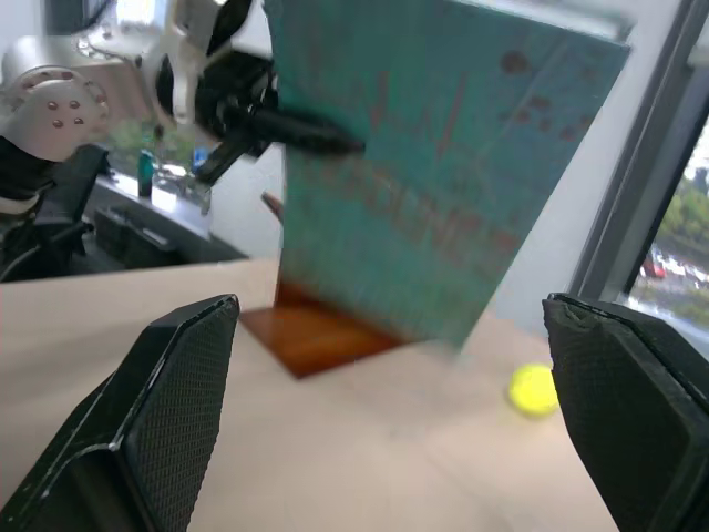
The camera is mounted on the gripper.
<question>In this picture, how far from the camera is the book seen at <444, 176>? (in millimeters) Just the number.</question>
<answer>290</answer>
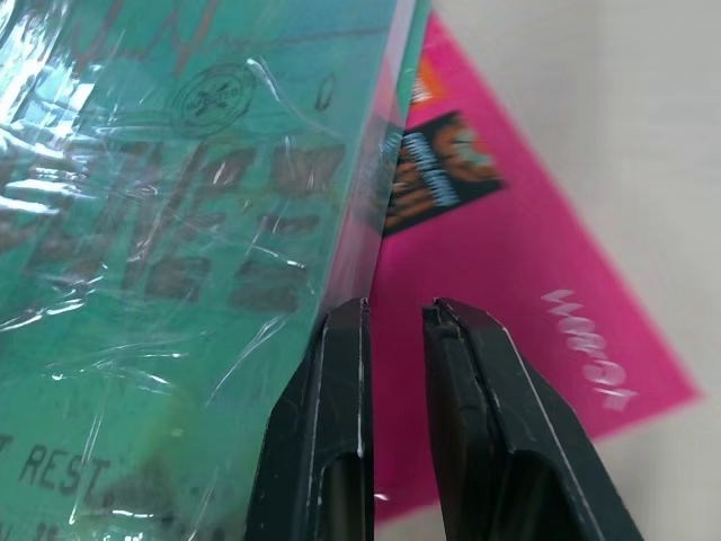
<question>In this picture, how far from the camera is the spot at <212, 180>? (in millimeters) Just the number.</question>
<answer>118</answer>
